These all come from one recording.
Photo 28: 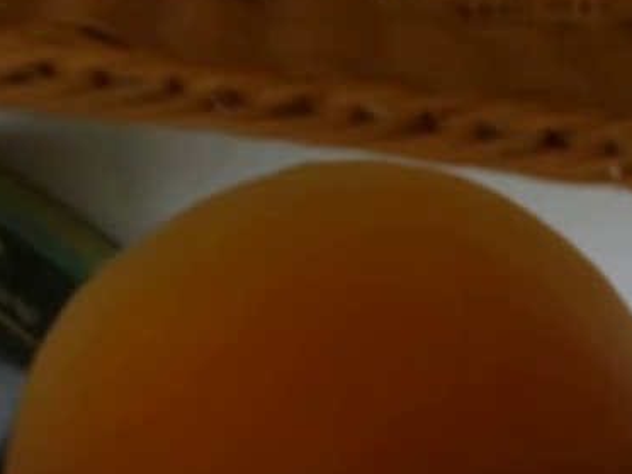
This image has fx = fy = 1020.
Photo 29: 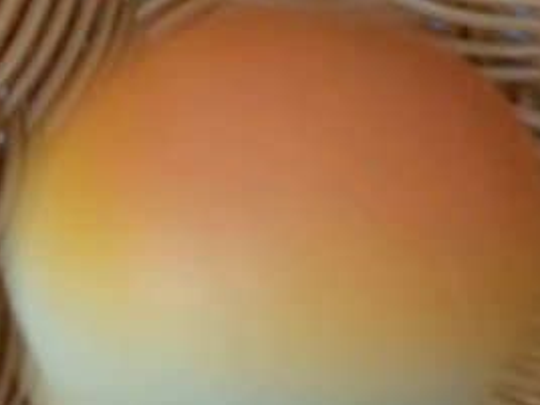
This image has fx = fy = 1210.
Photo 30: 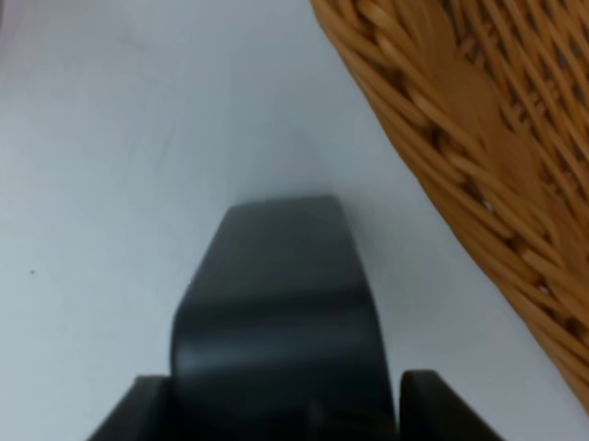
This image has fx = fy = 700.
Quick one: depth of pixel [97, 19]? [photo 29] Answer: 7.5 in
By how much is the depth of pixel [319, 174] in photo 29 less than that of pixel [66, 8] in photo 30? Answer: 1.6 in
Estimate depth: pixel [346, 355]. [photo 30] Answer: 4.0 in
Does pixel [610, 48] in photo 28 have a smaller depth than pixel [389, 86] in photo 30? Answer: No
